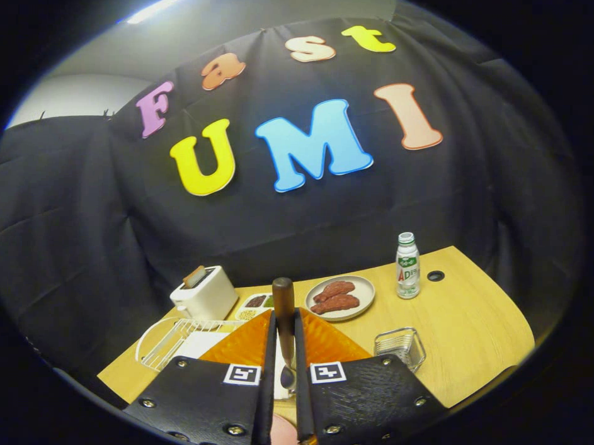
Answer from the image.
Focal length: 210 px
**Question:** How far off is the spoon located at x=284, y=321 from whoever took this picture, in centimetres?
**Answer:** Around 12.3 centimetres.

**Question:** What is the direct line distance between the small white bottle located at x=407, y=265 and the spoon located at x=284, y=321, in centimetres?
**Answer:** Somewhere around 40.1 centimetres.

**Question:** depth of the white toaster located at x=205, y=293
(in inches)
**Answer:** Maybe 21.4 inches.

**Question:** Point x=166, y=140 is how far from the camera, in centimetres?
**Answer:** Its depth is about 77.5 centimetres.

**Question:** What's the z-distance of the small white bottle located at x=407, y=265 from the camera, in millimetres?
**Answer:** Roughly 420 millimetres.

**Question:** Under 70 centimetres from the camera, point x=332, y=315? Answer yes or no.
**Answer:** yes

